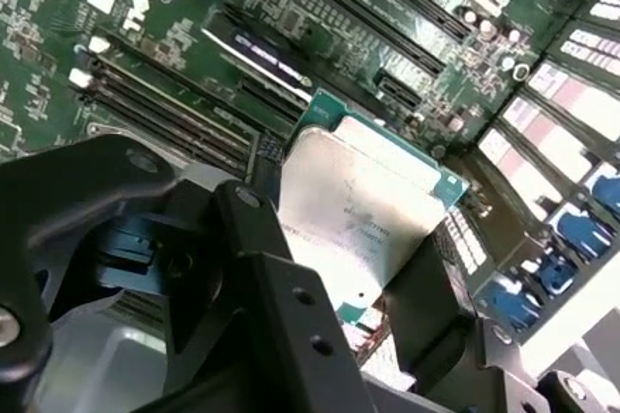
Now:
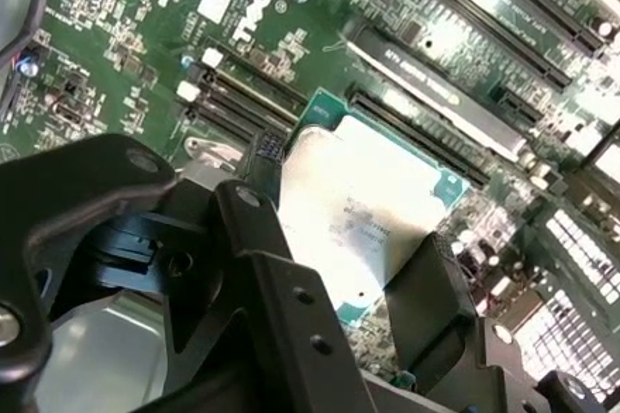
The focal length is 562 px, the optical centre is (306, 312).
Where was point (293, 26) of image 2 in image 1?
[179, 16]
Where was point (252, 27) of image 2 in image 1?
[141, 17]
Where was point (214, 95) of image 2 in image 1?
[110, 82]
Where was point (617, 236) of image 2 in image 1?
[483, 212]
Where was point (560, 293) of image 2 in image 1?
hidden
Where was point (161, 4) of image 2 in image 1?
out of view
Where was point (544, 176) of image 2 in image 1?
hidden
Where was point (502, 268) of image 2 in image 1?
hidden
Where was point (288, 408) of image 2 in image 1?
on the gripper
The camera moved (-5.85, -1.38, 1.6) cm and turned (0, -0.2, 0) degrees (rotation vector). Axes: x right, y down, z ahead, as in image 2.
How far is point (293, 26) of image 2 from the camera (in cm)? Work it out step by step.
Match in image 1: (179, 16)
Lens distortion: small
Without the rotation = (179, 16) rotated by (0, 0.2, 0) degrees = (181, 16)
Parallax in x = 181 - 293 = -112 px
Pixels from centre = 181 - 306 = -125 px
Depth = (focal length * move right - pixels from centre * move ahead) / parallax = (562 * (-5.85) - (-125) * 1.6) / (-112) = (-3287.7 - (-200)) / (-112) = -3087.7 / (-112) = 27.6 cm
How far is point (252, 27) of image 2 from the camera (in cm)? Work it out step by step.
Match in image 1: (141, 17)
Lens distortion: small
Without the rotation = (141, 17) rotated by (0, 0.2, 0) degrees = (143, 17)
Parallax in x = 143 - 252 = -109 px
Pixels from centre = 143 - 306 = -163 px
Depth = (focal length * move right - pixels from centre * move ahead) / parallax = (562 * (-5.85) - (-163) * 1.6) / (-109) = (-3287.7 - (-260.8)) / (-109) = -3026.9 / (-109) = 27.8 cm
